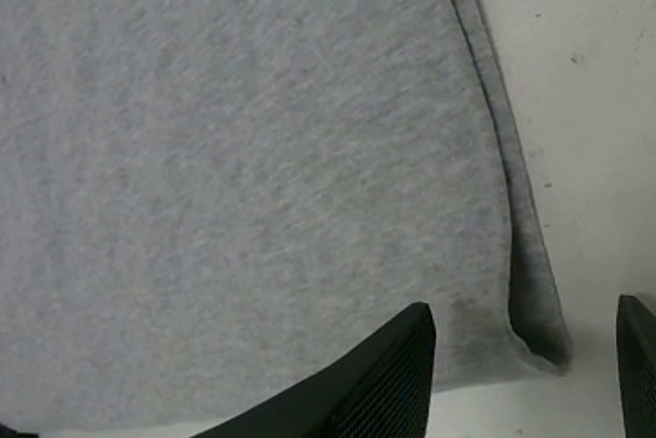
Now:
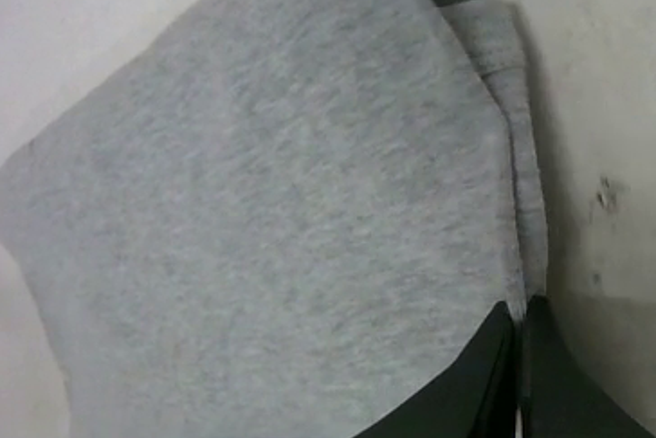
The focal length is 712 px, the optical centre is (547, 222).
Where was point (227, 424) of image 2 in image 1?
out of view
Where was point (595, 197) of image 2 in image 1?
out of view
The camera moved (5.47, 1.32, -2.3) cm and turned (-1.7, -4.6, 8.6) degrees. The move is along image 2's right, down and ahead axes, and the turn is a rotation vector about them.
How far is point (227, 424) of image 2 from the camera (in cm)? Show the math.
Match in image 1: out of view, so can't triangulate
Estimated depth ≈ 25.1 cm
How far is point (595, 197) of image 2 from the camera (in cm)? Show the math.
Match in image 1: out of view, so can't triangulate
Estimated depth ≈ 14.4 cm
